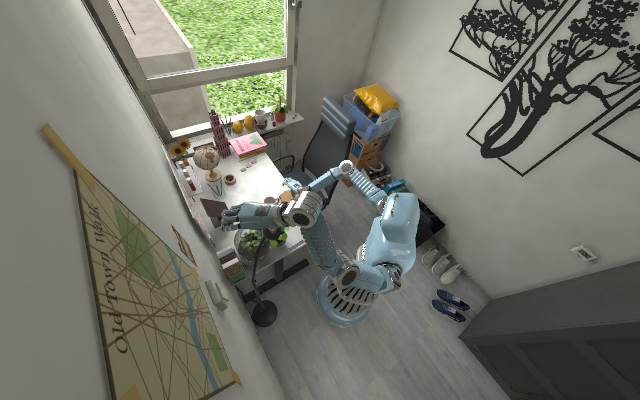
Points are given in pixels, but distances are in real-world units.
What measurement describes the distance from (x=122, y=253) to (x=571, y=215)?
2.261 m

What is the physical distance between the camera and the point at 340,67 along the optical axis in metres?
2.214

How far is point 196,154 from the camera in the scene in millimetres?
1519

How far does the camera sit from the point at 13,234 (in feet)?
0.468

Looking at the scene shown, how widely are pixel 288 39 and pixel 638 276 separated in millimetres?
2620

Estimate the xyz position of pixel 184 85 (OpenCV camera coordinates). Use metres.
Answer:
(-0.967, -0.817, 1.609)

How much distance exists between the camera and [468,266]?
2330 millimetres

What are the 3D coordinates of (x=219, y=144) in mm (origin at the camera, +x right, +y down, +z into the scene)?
(-775, -428, 1739)

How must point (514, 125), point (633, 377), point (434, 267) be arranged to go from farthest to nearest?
point (434, 267) → point (514, 125) → point (633, 377)

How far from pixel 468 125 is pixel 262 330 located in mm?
2355

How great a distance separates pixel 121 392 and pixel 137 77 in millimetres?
1809

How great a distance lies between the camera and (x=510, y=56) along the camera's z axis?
1426 mm

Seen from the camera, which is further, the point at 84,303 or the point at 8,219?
the point at 84,303

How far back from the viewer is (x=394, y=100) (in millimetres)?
2169

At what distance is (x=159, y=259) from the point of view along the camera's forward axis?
0.383 meters

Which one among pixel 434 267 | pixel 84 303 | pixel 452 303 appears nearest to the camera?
pixel 84 303

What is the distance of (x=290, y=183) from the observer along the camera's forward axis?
150.6cm

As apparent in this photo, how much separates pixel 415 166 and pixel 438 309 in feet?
4.605

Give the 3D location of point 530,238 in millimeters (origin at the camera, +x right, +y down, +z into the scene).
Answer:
(1634, 299, 1751)

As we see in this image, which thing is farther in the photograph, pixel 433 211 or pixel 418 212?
pixel 433 211

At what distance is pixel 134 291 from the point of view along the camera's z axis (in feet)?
0.822

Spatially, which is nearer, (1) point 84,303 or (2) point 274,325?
(1) point 84,303

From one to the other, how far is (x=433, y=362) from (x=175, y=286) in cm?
228.8
